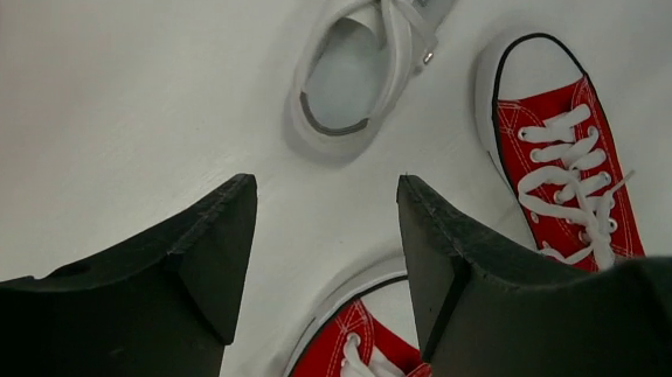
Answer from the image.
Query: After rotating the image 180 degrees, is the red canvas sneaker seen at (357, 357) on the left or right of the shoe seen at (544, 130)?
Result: right
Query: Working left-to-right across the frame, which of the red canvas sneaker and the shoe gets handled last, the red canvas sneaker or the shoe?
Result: the shoe
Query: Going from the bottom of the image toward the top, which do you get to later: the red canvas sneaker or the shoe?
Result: the shoe
